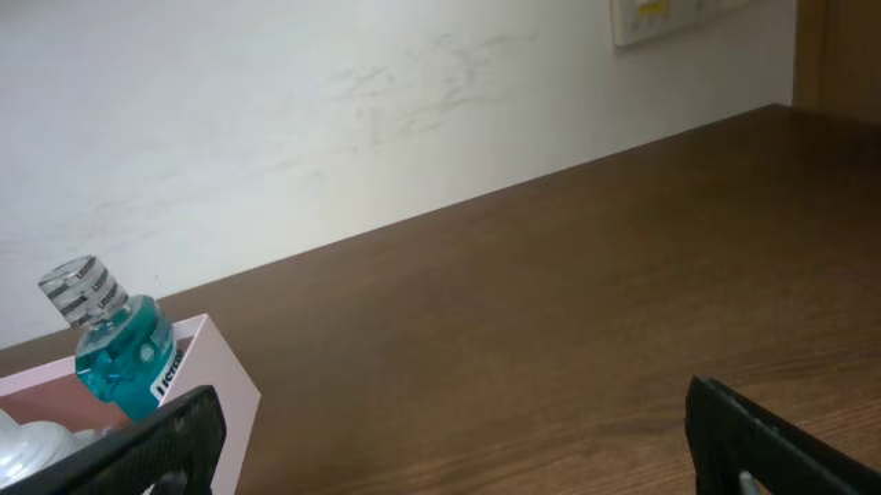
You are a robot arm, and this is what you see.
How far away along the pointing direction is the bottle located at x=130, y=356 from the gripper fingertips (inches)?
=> 5.5
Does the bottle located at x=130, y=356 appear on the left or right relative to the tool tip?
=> left
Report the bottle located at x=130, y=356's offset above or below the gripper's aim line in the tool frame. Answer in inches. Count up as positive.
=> -3.9
